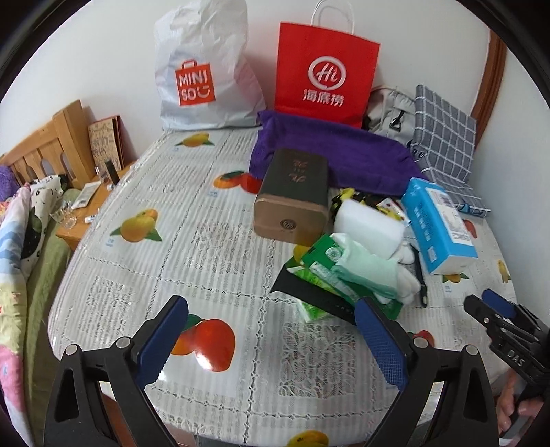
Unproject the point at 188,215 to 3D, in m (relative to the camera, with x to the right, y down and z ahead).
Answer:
(-0.115, -0.032, 0.278)

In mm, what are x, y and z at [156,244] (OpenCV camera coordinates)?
(-148, 8, 244)

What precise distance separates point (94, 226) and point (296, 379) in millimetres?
353

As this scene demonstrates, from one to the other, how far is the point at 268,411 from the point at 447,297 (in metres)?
0.283

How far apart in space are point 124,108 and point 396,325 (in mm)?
862

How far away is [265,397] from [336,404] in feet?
0.228

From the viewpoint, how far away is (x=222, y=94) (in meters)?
0.345

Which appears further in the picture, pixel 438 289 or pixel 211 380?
pixel 438 289

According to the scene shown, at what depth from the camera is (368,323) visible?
0.092 meters

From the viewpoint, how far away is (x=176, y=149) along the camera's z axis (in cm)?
37.8

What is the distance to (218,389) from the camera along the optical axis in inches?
6.16

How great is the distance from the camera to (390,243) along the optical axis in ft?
0.700

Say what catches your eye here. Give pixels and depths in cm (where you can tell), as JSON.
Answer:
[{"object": "fruit-printed plastic tablecloth", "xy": [172, 248], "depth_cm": 24.4}, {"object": "folded purple towel", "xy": [330, 155]}, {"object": "white plastic bag", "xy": [203, 69], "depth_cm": 29.2}, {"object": "red paper bag", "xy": [325, 74], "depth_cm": 35.7}]

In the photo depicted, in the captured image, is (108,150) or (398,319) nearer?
(398,319)

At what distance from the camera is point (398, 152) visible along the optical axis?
41.9 cm

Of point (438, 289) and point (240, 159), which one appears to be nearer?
point (438, 289)

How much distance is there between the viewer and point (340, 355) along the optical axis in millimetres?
184

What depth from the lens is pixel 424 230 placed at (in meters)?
0.265
